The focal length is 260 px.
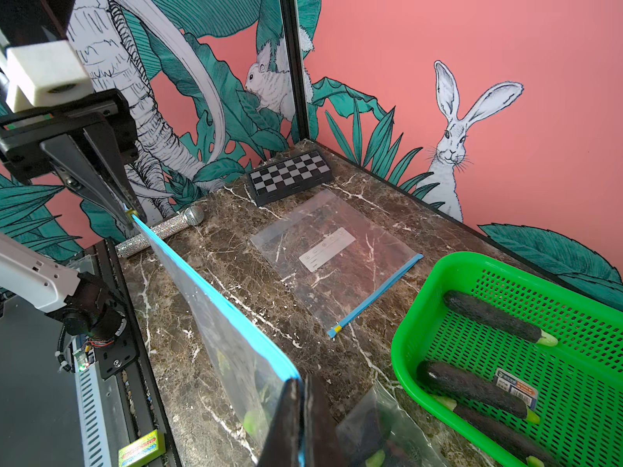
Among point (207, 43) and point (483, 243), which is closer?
point (483, 243)

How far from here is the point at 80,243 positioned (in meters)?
0.702

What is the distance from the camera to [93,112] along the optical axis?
21.5 centimetres

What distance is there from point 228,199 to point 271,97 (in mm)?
348

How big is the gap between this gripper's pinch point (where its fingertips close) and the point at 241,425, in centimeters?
41.9

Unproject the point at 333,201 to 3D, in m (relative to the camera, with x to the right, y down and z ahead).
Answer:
(0.057, -0.084, 0.738)

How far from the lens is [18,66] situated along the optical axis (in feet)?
0.428

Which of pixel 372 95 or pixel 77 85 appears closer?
pixel 77 85

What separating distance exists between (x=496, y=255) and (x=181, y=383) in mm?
678

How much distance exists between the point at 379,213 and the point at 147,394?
623 mm

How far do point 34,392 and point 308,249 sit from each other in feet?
2.012

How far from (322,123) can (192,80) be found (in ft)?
1.349

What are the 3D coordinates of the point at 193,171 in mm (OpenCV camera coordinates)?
(-373, -181, 810)

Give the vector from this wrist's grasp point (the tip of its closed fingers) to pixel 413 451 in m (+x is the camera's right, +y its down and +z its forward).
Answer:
(0.151, 0.243, 0.288)

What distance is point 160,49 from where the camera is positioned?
61.4cm

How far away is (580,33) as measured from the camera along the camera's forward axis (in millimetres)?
387

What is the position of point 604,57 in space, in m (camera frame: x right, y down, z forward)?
(0.393, -0.222, 0.380)

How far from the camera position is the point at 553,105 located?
0.444m

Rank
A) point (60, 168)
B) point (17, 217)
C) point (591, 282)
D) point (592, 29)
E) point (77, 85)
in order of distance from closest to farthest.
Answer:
point (77, 85)
point (60, 168)
point (592, 29)
point (591, 282)
point (17, 217)

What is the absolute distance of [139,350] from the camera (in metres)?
0.512

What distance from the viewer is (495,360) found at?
0.444 meters

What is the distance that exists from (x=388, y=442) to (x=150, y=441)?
1.202 feet

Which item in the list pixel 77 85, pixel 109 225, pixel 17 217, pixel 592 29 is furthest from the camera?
pixel 109 225

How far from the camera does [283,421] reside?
7.0cm

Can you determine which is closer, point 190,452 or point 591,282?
point 190,452

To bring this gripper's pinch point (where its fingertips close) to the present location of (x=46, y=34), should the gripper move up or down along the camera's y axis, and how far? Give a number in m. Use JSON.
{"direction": "up", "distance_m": 0.158}

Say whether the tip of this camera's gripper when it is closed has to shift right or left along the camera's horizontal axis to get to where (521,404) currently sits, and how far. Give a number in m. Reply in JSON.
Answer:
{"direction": "right", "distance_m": 0.303}
